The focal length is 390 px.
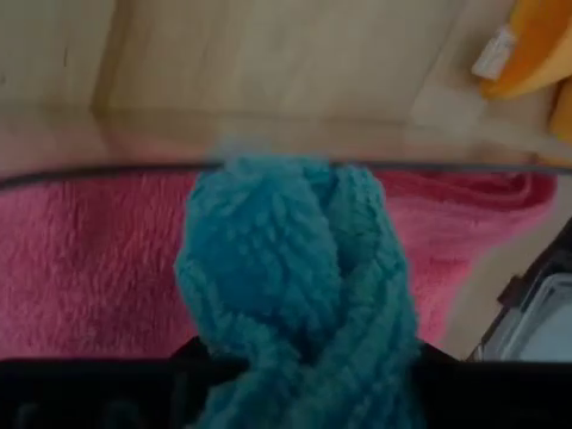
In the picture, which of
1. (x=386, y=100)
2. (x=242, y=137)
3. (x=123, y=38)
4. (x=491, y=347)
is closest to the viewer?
(x=123, y=38)

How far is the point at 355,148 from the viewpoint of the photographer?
189 mm

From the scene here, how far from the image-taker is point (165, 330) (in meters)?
0.170

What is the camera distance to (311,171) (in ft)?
0.302

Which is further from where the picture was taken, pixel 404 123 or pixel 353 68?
pixel 404 123

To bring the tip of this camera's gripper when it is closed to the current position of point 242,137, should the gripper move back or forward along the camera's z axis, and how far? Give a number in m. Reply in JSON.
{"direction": "forward", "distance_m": 0.051}

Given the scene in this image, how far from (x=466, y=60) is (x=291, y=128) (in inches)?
3.82

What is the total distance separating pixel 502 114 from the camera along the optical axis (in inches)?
8.78

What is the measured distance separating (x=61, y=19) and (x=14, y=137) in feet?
0.138

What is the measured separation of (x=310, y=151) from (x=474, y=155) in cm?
11.0

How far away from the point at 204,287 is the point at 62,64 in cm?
9.6

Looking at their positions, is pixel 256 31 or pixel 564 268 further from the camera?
pixel 564 268

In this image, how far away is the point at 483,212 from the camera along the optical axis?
168 mm

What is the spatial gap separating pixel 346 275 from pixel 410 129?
0.140 m

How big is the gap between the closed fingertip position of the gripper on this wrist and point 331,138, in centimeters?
9.2

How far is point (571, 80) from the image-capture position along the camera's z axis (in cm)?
22.5

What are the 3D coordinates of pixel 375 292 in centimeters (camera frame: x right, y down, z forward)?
(1.8, 1.6, 7.9)

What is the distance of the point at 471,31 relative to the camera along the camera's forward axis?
0.189m

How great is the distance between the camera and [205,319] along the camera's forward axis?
0.248ft

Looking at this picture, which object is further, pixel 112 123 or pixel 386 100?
pixel 386 100

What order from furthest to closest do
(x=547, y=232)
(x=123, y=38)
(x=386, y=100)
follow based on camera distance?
(x=547, y=232)
(x=386, y=100)
(x=123, y=38)

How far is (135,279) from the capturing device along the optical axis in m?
0.155

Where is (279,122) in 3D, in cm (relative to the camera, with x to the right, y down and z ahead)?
(-0.3, -3.9, 16.5)

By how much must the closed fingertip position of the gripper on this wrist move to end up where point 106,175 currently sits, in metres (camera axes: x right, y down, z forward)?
(-0.067, -0.034, 0.027)

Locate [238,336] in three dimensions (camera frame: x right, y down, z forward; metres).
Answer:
(-0.008, 0.021, 0.064)

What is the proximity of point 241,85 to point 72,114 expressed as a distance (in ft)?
0.207

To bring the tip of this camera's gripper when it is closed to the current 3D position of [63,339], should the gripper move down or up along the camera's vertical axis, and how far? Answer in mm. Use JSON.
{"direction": "down", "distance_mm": 32}
